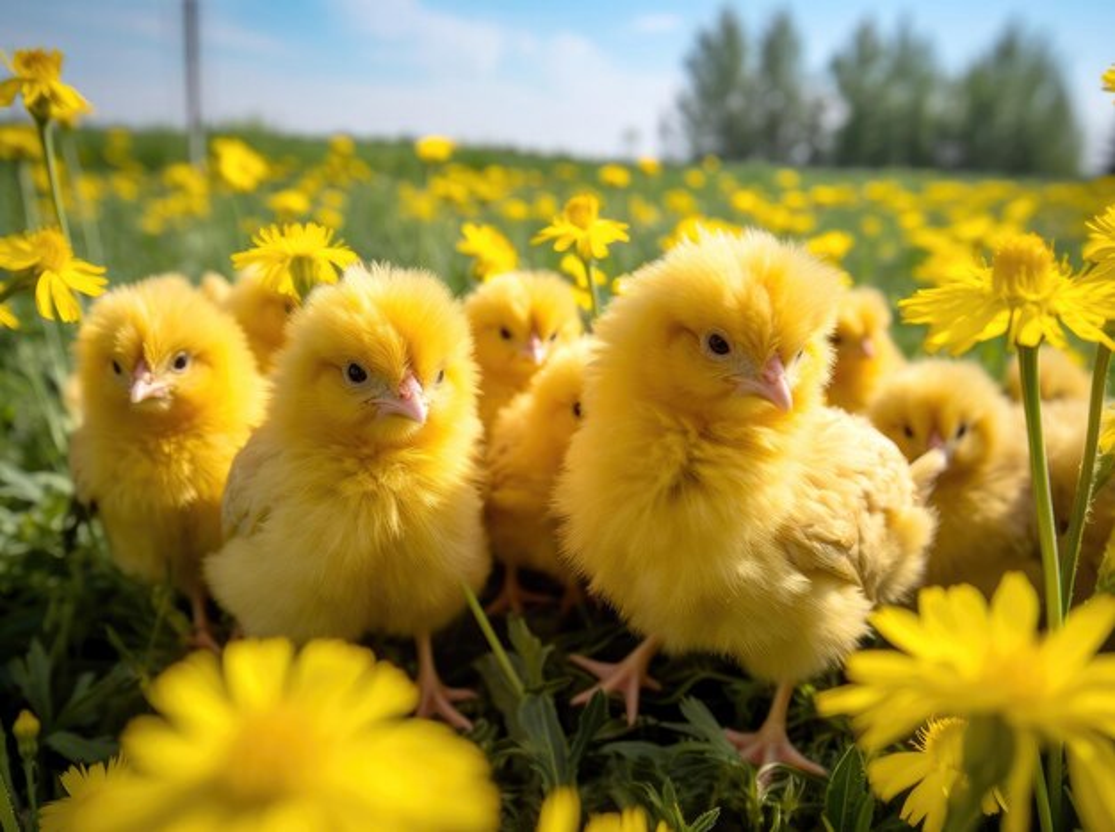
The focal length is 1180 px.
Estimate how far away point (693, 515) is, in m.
0.277
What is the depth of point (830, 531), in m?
0.283
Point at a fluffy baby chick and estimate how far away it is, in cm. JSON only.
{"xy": [732, 473], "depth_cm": 27.9}
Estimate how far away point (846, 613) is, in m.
0.288
